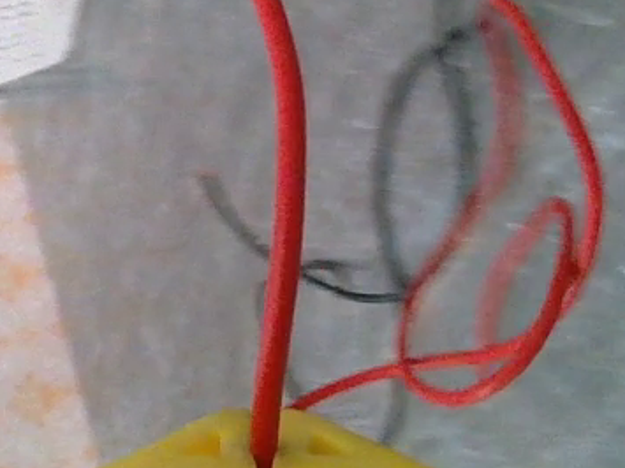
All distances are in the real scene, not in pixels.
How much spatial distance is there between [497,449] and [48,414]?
2.078 feet

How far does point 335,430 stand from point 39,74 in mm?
618

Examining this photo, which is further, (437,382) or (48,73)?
(48,73)

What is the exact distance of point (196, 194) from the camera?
384 mm

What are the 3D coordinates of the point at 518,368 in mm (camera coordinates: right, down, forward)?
(59, 39, 206)

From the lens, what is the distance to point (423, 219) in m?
0.24

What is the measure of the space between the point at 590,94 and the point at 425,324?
102 millimetres

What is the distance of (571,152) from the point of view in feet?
0.61

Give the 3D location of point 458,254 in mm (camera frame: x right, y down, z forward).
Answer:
(47, 6, 227)

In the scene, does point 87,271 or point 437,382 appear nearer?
point 437,382

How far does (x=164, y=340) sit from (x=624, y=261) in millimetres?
342

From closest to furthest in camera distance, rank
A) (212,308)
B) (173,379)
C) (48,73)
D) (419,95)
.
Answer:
(419,95) → (212,308) → (173,379) → (48,73)

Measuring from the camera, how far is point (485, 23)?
7.86 inches

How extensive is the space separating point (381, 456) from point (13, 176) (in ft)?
2.77

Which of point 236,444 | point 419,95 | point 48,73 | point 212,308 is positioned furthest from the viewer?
point 48,73

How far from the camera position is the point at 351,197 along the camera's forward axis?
0.880ft

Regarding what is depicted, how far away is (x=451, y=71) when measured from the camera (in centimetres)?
21.4

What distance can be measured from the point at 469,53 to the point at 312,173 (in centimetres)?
9.6

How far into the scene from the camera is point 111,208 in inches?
20.13

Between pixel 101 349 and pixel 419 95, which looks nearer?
pixel 419 95

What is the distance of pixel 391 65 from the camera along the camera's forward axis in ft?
0.77

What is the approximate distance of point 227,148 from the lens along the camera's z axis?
342 millimetres

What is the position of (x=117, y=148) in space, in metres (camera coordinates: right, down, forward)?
(-0.139, -0.061, 0.478)
